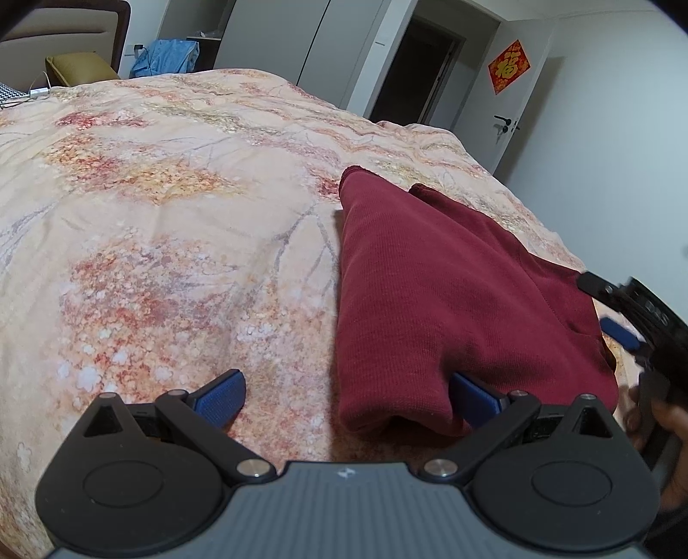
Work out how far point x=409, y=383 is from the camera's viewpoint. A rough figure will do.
approximately 0.11 m
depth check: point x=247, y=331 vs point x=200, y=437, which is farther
point x=247, y=331
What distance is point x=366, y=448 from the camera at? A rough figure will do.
approximately 0.13 m
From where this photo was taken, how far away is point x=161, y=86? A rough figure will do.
approximately 0.79 m
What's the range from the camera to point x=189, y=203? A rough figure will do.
approximately 0.24 m
